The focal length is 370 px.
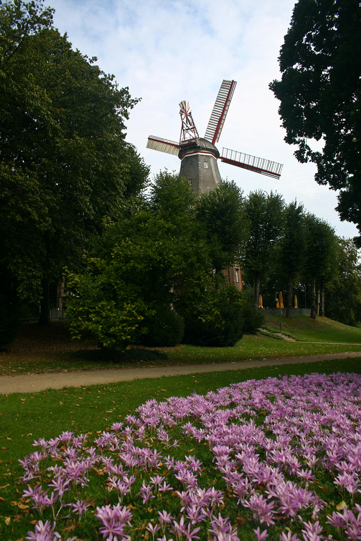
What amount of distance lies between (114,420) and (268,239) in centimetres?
3642

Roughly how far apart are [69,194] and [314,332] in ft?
113

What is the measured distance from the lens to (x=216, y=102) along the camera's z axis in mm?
52656

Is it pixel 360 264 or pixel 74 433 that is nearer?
pixel 74 433

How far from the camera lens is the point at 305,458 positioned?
166 inches

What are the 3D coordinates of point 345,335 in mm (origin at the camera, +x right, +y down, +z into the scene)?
(19666, 7770, 44062)

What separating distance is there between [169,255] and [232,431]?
1028 cm

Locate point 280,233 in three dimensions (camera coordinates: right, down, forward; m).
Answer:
(11.06, -4.06, 41.09)

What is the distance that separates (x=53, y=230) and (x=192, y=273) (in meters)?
6.86

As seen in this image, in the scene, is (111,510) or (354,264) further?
(354,264)

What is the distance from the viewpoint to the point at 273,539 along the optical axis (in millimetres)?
2889

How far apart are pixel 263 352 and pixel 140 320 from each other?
981 centimetres

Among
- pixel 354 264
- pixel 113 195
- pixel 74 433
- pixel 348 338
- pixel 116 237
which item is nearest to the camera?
pixel 74 433

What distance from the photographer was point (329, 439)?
4.50 metres

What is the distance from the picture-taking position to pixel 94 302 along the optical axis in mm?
14805

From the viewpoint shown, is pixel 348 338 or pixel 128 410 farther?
pixel 348 338

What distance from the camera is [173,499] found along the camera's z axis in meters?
3.55

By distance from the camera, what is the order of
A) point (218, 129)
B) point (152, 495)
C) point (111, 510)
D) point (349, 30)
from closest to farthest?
point (111, 510) < point (152, 495) < point (349, 30) < point (218, 129)

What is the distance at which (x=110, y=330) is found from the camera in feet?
46.2

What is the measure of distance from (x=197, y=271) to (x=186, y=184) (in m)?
23.9

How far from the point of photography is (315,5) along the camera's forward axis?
13.9 m

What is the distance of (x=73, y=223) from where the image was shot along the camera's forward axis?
19500 mm

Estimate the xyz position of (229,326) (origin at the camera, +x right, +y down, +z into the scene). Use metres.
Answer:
(3.44, 3.95, 26.09)
